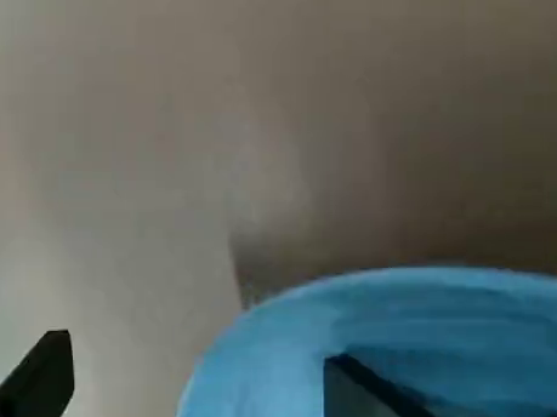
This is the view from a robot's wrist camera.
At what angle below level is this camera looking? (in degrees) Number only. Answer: 53
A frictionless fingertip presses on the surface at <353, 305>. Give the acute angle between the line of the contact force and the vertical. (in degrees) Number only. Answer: 29
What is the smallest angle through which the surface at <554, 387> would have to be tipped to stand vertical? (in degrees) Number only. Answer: 84
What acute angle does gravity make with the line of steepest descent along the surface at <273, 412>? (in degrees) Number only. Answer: 54
